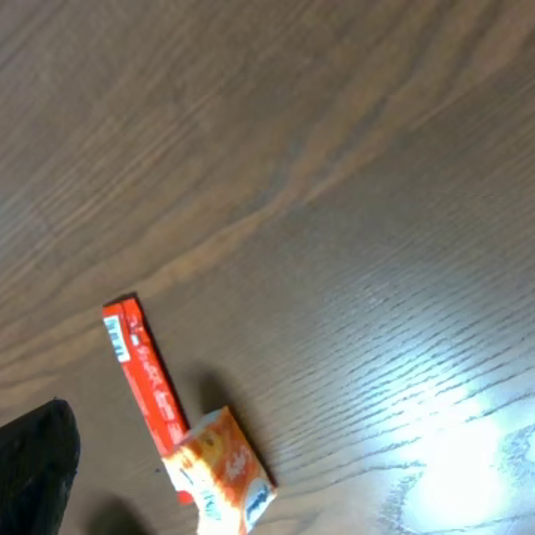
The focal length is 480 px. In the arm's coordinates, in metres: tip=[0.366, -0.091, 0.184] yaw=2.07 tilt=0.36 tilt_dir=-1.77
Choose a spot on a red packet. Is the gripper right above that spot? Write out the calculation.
Red packet: at (133, 344)
Spot straight below the gripper: (407, 262)
Gap right in the image ≈ -0.185 m
Gap up in the image ≈ -0.069 m
Image right, in the arm's axes = (cos(yaw), sin(yaw)) = (cos(2.07), sin(2.07)) = (-0.479, 0.878)
Image up, in the arm's axes = (-sin(yaw), cos(yaw)) = (-0.878, -0.479)
Move = gap right × image right + gap up × image up = -0.185 × (-0.479, 0.878) + (-0.069) × (-0.878, -0.479) = (0.149, -0.129) m
Goal = tip + move = (0.366, -0.091) + (0.149, -0.129) = (0.515, -0.220) m
Distance to move = √(0.149² + (-0.129)²) = 0.197 m
Lined up (within 0.02 m)? 0.197 ≥ 0.02, so no
